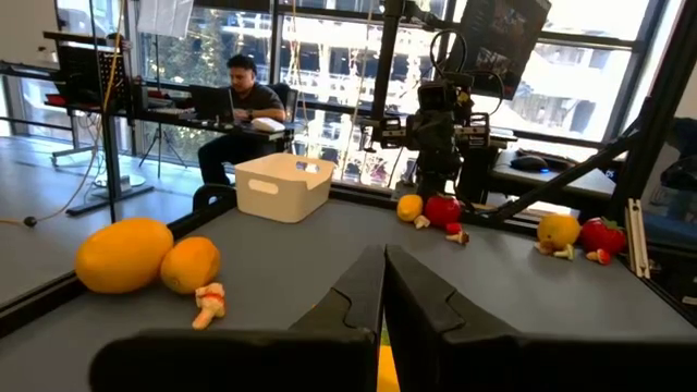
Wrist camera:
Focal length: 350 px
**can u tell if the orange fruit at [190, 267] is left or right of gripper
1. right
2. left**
2. left

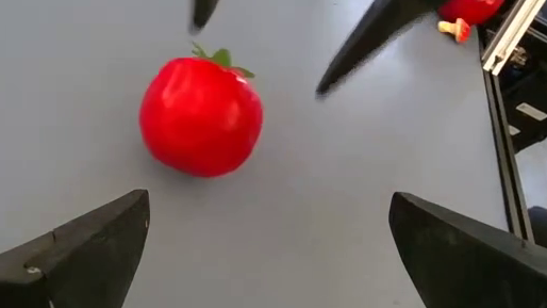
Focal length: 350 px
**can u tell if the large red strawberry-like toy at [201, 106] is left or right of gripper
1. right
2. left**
2. left

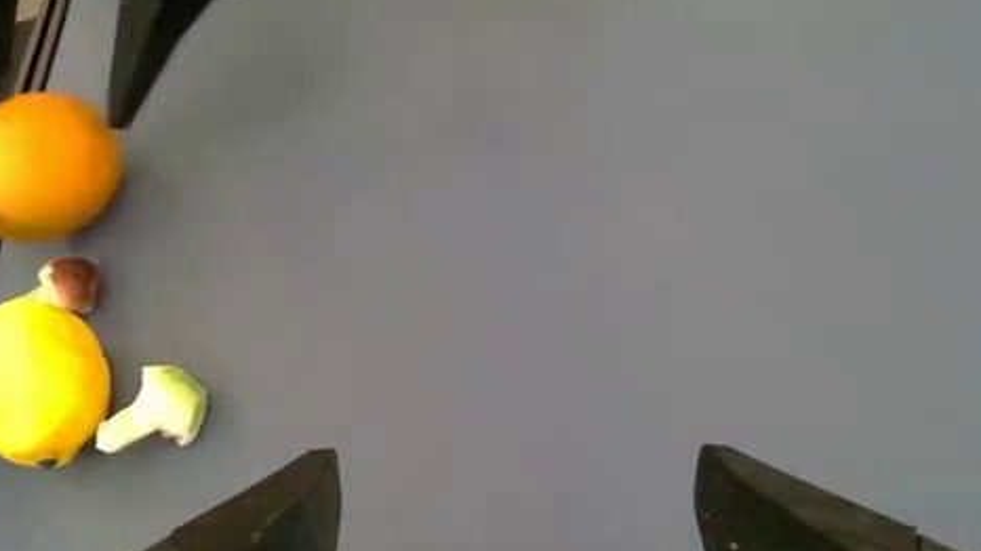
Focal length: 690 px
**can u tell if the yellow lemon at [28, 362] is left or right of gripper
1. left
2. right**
1. left

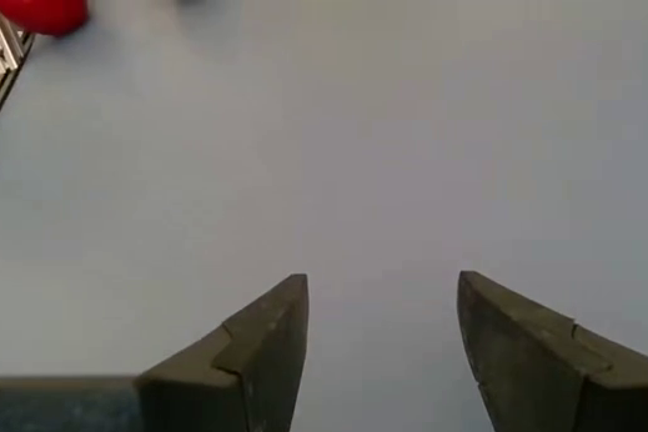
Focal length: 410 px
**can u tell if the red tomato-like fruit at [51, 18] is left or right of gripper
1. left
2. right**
1. left

